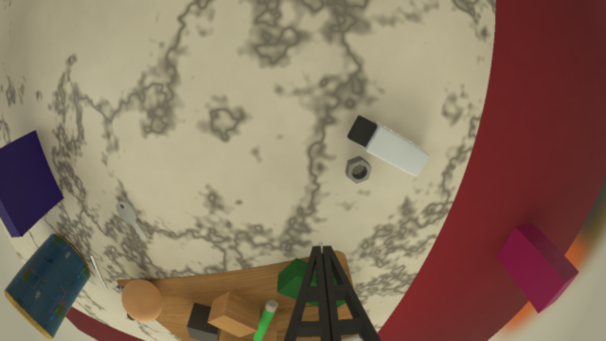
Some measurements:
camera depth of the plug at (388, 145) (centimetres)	11.5
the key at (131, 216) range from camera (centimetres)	13.9
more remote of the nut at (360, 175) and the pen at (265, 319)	pen
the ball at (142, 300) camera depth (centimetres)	14.7
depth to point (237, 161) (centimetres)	12.8
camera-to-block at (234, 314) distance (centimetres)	16.3
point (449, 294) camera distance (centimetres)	156.0
